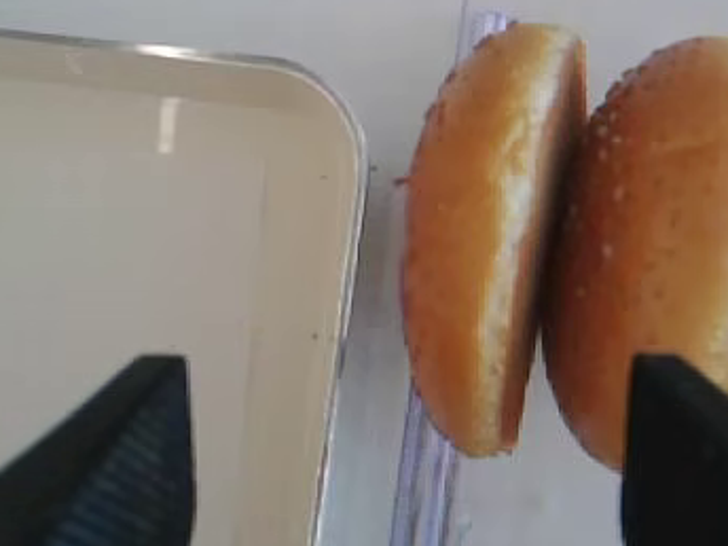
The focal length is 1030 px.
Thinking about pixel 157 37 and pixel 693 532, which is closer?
pixel 693 532

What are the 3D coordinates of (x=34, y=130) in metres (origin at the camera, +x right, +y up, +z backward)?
(-0.095, 0.041, -0.302)

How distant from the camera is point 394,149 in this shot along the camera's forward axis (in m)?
0.285

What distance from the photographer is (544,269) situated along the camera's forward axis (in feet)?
0.678

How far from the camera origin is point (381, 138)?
0.286m

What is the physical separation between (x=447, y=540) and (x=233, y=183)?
0.375ft

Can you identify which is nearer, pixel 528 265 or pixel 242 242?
pixel 528 265

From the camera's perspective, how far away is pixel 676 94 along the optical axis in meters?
0.194

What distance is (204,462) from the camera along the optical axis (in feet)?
0.962

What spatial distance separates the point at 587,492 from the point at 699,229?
11.7cm

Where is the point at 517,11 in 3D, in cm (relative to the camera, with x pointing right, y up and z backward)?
(4.2, 7.2, -27.9)

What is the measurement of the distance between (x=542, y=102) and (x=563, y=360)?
5.3 centimetres

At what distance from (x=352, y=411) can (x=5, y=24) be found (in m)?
0.151

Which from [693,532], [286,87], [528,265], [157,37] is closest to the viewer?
[693,532]

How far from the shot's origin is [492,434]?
20.4 cm

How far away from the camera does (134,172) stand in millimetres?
297

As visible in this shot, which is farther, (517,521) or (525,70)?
(517,521)

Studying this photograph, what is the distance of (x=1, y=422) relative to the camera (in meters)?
0.304

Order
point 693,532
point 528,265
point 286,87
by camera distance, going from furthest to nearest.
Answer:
point 286,87
point 528,265
point 693,532

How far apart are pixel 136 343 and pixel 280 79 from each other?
8.6 centimetres

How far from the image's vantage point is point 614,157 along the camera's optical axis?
198mm

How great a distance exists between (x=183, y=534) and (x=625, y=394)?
99 mm

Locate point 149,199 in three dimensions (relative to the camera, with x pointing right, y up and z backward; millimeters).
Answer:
(-61, 21, -296)
